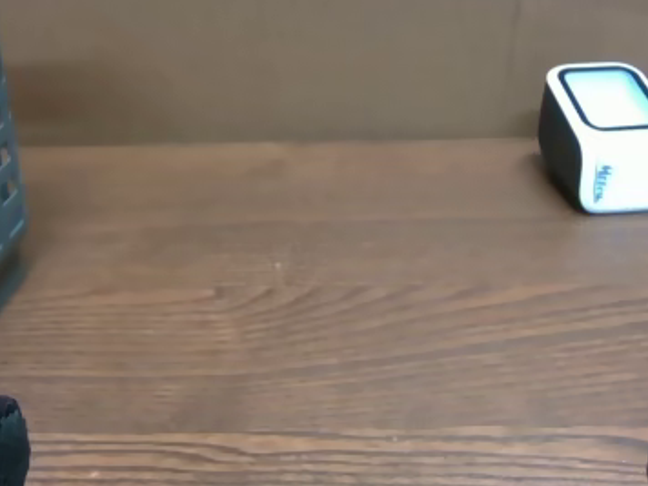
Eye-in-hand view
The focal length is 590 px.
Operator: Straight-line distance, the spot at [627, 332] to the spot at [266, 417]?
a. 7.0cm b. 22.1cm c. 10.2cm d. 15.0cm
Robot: b.
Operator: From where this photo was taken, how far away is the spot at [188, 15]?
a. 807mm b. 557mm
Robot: b.
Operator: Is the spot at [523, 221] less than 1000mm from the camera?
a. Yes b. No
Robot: a.
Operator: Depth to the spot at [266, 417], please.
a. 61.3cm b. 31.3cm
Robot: b.
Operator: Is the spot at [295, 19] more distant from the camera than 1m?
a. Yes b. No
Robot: b.
